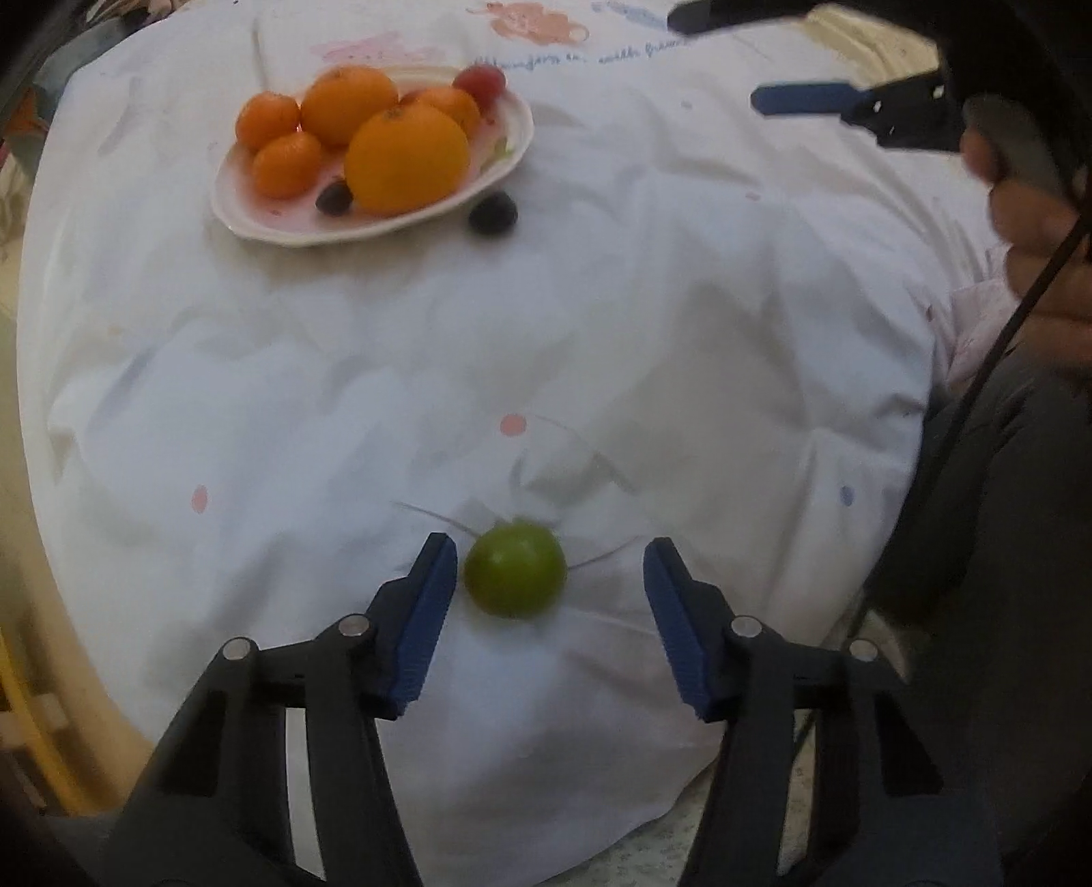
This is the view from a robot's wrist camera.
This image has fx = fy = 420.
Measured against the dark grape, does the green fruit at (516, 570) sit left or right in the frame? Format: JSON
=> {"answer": "right"}
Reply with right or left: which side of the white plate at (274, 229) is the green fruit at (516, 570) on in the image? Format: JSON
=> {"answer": "right"}
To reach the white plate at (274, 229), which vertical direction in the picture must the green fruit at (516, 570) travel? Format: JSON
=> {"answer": "up"}
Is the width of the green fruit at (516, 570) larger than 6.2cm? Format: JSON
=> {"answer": false}
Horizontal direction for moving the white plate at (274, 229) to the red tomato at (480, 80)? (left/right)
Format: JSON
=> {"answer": "right"}
